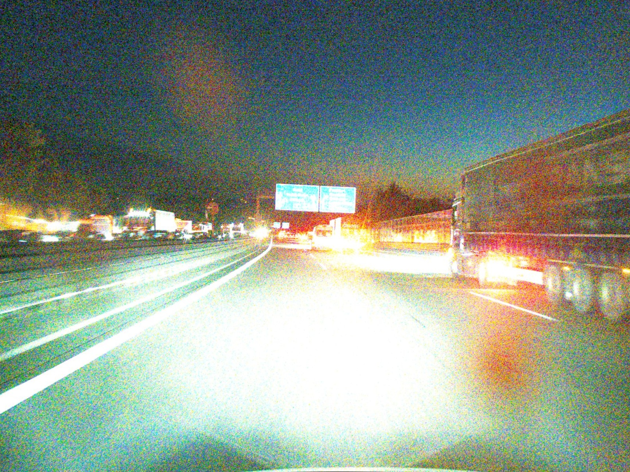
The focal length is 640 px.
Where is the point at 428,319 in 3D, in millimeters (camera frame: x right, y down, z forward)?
(2156, 1496, 11946)

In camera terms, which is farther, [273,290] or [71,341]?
[273,290]

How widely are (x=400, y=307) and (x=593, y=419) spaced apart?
8.47 meters

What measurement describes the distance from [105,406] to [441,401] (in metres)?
3.06

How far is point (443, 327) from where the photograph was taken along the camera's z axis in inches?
429

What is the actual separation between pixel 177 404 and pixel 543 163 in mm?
12450

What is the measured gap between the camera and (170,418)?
5466mm

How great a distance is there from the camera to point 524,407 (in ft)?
18.8

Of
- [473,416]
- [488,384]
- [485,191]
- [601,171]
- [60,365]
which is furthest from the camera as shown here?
[485,191]

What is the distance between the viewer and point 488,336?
32.3 feet

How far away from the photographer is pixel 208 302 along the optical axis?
14671mm

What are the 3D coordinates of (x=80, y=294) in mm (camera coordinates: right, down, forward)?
(-5018, 1185, 13799)

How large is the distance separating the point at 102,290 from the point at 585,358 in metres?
10.5

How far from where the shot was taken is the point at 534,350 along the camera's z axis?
868 centimetres

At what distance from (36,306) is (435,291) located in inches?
425

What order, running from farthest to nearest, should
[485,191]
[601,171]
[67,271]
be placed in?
[485,191], [601,171], [67,271]

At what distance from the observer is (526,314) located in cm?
1272

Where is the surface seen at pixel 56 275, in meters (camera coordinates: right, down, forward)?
(-4.20, 0.60, 10.49)

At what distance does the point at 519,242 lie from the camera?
17050 millimetres

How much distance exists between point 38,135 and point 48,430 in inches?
2742

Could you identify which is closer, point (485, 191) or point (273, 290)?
point (273, 290)

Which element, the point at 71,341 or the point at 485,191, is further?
the point at 485,191

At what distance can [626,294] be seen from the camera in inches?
465
